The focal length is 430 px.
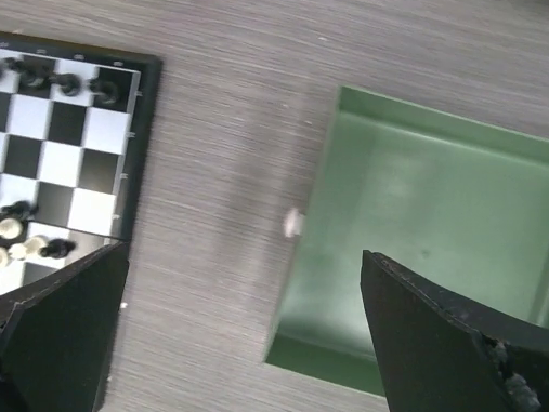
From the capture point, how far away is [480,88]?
1.045 ft

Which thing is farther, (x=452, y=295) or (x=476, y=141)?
(x=476, y=141)

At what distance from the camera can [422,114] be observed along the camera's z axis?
277 millimetres

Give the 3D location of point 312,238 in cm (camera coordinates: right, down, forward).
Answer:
(2.8, 2.5, 32.4)

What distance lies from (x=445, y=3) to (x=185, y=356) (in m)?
0.33

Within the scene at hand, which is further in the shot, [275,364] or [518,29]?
[518,29]

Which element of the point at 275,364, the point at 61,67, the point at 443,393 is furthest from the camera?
the point at 61,67

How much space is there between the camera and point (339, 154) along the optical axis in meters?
0.32

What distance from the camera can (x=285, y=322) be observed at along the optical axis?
327mm

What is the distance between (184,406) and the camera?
1.086ft

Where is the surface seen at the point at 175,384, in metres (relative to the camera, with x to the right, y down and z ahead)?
(-0.078, 0.142, 0.331)

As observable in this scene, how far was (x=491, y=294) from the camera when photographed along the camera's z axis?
32.0 centimetres

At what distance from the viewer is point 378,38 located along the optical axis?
31.9 cm

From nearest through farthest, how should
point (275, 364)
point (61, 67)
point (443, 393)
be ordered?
point (443, 393), point (275, 364), point (61, 67)

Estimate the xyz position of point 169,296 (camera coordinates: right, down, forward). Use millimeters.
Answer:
(-83, 72, 330)

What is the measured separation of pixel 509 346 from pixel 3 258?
0.35m

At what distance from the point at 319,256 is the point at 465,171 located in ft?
0.40

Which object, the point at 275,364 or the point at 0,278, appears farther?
the point at 0,278

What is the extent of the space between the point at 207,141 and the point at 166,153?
0.03 meters

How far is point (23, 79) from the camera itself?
30.9 cm

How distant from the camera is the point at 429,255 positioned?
321 millimetres

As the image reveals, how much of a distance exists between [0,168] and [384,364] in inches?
12.60

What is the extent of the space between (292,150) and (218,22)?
0.12 meters
